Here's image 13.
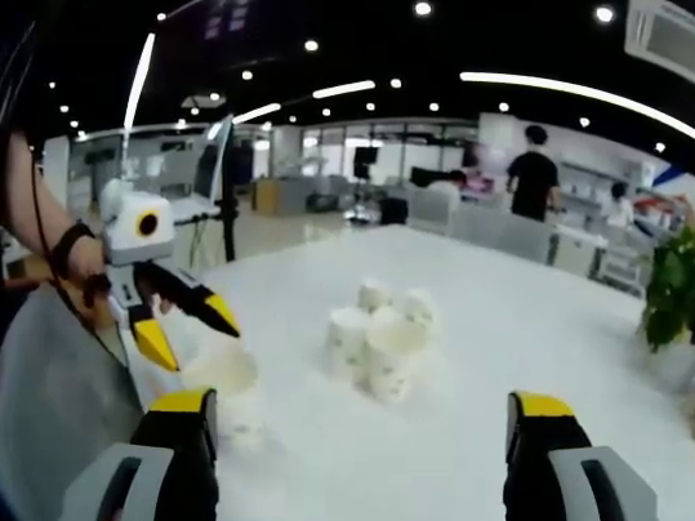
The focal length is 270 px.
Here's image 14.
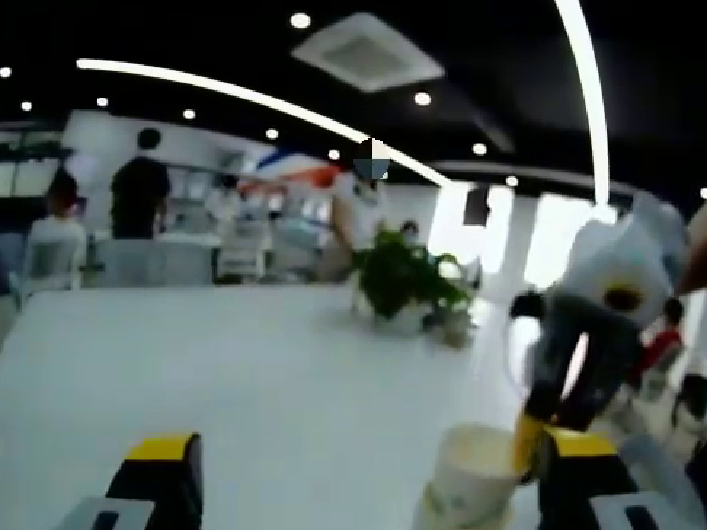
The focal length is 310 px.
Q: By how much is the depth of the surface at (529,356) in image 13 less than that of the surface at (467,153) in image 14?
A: 427.7 centimetres.
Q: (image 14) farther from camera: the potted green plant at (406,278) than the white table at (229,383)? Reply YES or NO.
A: YES.
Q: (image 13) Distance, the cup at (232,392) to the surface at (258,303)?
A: About 32.9 centimetres.
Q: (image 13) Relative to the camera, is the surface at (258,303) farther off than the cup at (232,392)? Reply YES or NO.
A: YES.
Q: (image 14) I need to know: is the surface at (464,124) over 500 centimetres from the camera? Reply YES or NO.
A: NO.
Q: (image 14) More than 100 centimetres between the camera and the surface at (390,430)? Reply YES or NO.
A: NO.
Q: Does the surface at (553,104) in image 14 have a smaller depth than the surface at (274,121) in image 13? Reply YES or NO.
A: YES.
